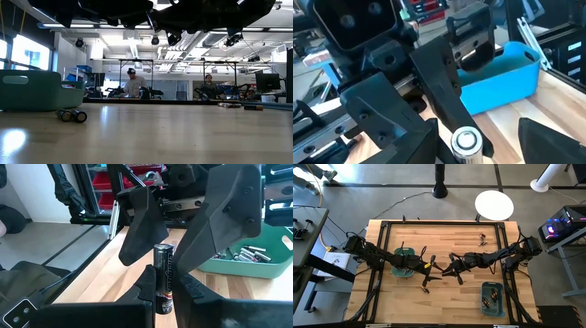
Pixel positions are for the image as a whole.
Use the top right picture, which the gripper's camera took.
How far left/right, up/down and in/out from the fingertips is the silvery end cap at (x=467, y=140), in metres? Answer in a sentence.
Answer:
Move 0.007 m to the left, 0.003 m down and 0.006 m back.
